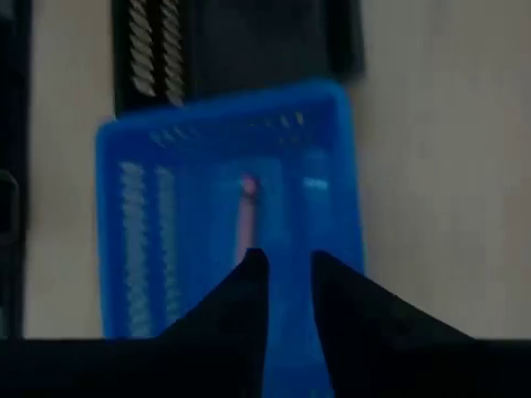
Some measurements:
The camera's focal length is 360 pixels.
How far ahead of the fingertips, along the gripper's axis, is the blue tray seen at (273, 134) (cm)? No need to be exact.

around 8cm

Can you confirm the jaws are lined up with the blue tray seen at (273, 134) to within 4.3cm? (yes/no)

yes

